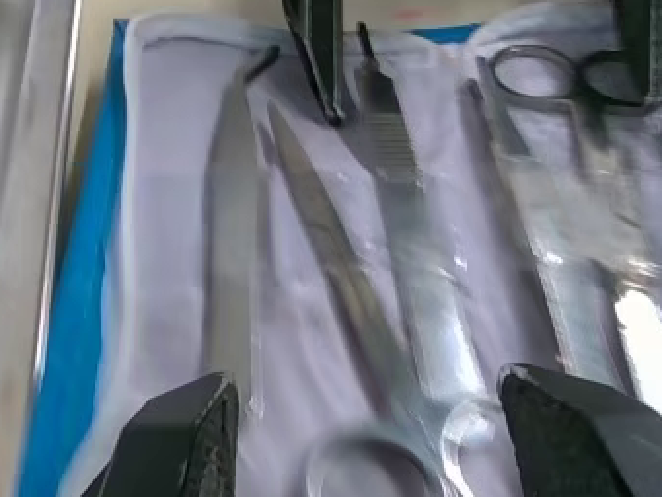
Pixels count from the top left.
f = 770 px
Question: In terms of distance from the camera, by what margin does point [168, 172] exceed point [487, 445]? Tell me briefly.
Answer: Looks like 4.3 cm.

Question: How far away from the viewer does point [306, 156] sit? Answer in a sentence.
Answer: It's about 16.8 cm away.

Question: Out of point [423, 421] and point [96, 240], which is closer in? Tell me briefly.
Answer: Point [423, 421], it seems.

